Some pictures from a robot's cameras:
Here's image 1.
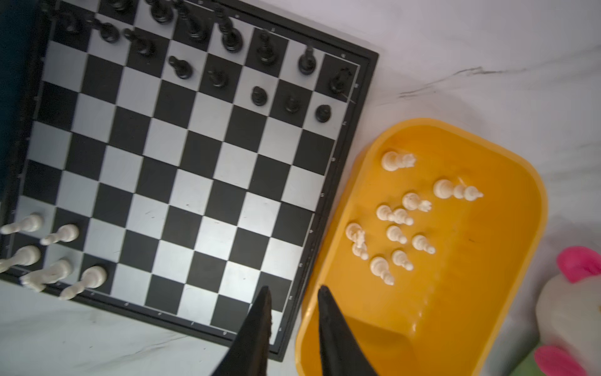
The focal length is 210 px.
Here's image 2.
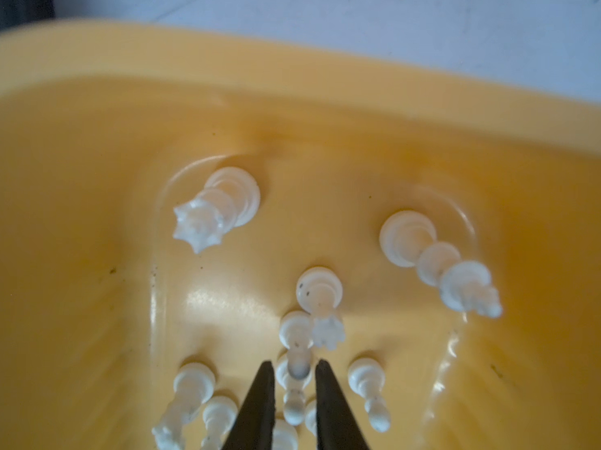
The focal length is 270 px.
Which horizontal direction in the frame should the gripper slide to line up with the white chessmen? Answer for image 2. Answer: Right.
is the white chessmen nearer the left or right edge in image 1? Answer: Left.
